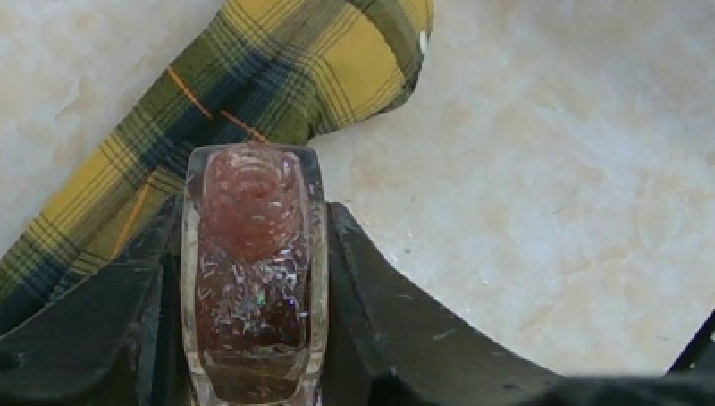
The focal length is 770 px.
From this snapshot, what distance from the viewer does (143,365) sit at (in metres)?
0.080

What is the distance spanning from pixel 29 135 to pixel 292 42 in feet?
0.463

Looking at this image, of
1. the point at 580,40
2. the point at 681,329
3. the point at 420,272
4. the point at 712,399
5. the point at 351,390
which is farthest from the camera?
the point at 580,40

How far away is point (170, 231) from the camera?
0.121 m

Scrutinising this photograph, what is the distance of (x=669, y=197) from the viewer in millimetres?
456

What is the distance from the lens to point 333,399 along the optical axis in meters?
0.107

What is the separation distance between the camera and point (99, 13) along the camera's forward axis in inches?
15.67

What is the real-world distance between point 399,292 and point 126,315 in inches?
1.34

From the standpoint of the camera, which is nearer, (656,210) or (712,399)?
(712,399)

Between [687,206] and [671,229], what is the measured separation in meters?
0.019

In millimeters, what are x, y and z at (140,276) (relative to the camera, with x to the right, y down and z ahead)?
(-29, 10, 101)

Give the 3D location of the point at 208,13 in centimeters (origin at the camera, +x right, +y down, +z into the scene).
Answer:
(-8.3, -10.5, 41.5)

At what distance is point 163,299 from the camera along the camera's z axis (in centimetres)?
9.9

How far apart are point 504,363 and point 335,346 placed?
0.088 ft

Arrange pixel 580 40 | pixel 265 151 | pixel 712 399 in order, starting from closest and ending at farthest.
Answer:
pixel 712 399, pixel 265 151, pixel 580 40

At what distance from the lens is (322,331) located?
113 mm

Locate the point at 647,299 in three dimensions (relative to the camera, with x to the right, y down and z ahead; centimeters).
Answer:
(14.9, 4.9, 43.4)

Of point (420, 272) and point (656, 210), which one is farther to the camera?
point (656, 210)

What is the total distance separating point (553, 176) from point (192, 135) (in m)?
0.204

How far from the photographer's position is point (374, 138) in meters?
0.419

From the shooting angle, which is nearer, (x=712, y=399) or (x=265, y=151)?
(x=712, y=399)

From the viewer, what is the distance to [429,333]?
88mm
